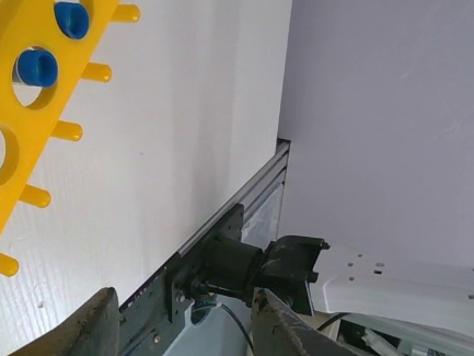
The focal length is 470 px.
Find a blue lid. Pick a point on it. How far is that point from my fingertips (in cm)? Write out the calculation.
Where the fingertips would meet: at (184, 297), depth ≈ 14.9 cm
Blue lid: at (37, 64), depth ≈ 17.1 cm
Ahead = object depth - fingertip depth = 17.1 - 14.9 = 2.2 cm
Right of the fingertips ≈ -5.4 cm
Down from the fingertips ≈ -8.2 cm
Total distance = √(ahead² + right² + down²) = √(2.2² + (-5.4)² + (-8.2)²) = 10.1 cm
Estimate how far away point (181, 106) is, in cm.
44.9
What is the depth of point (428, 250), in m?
0.78
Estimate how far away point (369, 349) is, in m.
1.16
